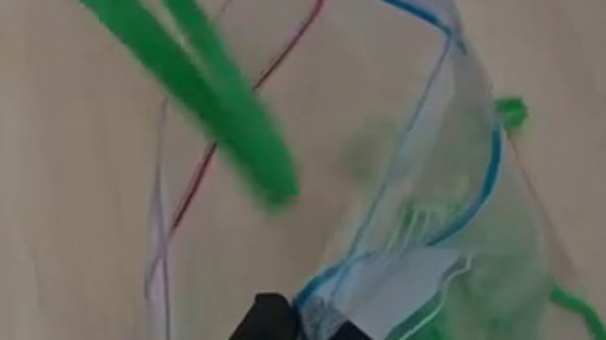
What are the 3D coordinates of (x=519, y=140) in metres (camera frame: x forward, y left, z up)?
(0.283, -0.090, 0.012)

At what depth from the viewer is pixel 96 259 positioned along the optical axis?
283 millimetres

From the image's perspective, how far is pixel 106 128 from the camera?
0.310 m

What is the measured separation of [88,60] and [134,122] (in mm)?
48

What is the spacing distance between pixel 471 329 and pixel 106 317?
0.151m

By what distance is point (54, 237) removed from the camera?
0.289 metres

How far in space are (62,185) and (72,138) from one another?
0.025 metres

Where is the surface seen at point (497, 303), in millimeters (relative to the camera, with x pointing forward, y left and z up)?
(243, -71, -49)

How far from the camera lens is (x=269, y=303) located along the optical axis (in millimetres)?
100

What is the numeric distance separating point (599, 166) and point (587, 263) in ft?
0.137

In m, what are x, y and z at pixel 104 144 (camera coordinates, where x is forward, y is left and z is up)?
(0.306, 0.097, 0.012)

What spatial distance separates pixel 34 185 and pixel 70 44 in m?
0.080

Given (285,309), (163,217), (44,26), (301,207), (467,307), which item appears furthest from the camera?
(44,26)

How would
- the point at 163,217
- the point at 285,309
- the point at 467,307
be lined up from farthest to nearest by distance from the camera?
1. the point at 163,217
2. the point at 467,307
3. the point at 285,309

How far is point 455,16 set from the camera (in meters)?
0.310

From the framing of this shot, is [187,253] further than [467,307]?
Yes

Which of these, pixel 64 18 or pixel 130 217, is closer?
pixel 130 217

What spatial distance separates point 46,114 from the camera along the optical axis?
31.7cm

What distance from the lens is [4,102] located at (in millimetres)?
324

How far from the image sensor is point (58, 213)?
0.964 feet

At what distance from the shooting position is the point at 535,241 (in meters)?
0.264

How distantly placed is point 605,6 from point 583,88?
0.043m

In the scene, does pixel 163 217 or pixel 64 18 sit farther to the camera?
pixel 64 18
